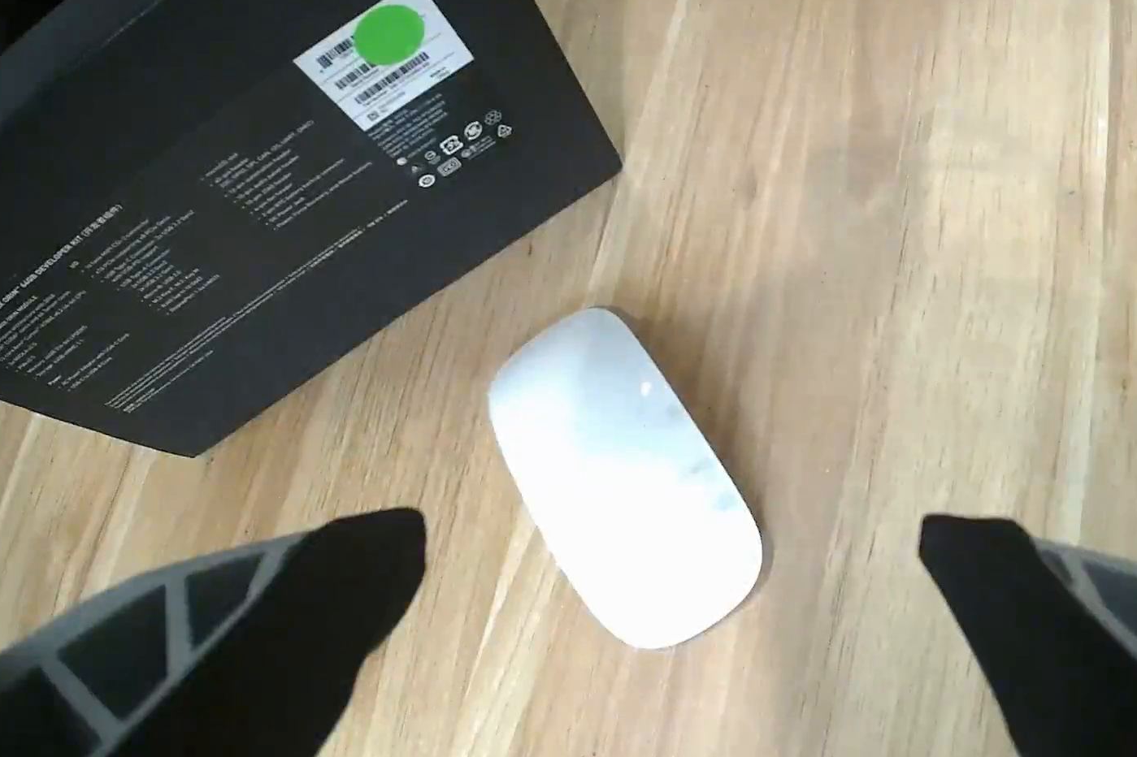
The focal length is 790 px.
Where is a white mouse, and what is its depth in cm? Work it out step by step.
Pixel: (645, 521)
Endpoints: (527, 344), (712, 624)
Apparent span = √((712 - 527)² + (624 - 344)²) = 336 px
True span ≈ 11.2 cm
Depth = focal length × true span / apparent span = 790 × 11.2 / 336 = 26.3 cm
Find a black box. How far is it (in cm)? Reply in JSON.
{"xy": [139, 180], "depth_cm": 19.8}
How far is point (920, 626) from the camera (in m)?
0.217
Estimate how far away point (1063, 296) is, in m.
0.241
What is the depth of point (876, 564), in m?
0.227
